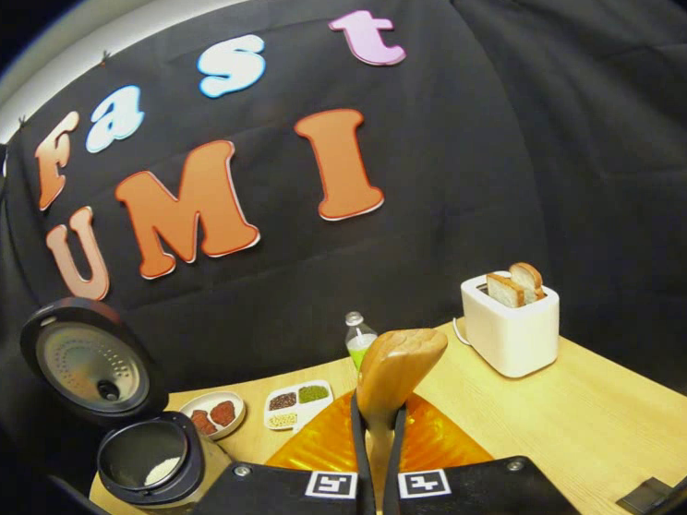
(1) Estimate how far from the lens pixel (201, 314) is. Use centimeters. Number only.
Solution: 72.7
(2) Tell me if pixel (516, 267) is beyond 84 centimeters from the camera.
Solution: No
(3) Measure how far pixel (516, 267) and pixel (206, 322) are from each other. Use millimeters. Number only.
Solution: 763
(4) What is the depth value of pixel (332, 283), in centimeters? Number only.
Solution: 74.7
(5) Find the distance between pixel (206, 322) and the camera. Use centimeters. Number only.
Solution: 73.2
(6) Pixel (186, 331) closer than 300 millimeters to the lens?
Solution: No
